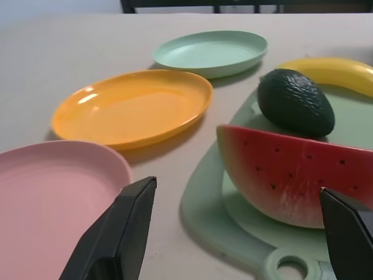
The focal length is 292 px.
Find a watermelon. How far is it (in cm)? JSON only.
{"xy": [317, 172], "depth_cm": 18.6}
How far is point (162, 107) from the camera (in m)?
0.389
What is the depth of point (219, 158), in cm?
29.8
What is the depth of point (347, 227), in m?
0.101
